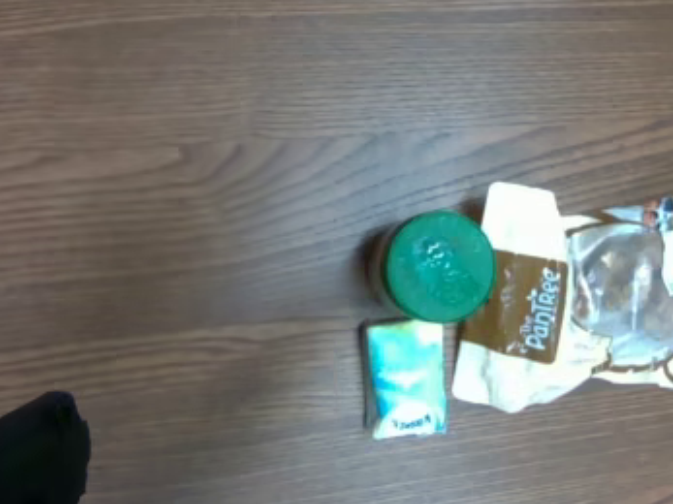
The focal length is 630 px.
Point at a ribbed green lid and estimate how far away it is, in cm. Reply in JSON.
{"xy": [441, 254], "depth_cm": 37.0}
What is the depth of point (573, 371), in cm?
44.6
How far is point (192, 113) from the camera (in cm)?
42.9
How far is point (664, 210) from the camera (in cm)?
48.5
